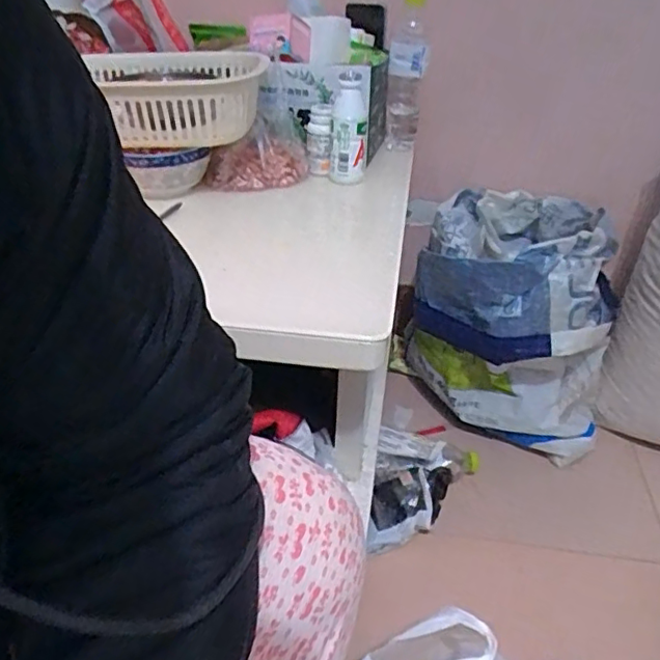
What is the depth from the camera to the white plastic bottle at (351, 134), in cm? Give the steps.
Opposite edges: (352, 70), (346, 184)
Real size parallel to the image plane ≈ 16.5 cm
Size in the image = √((352 − 346)² + (184 − 70)²) = 114 px
Focal length ≈ 620 px
Distance = focal length × real size ÷ size in the image = 620 × 16.5 ÷ 114 = 89.7 cm
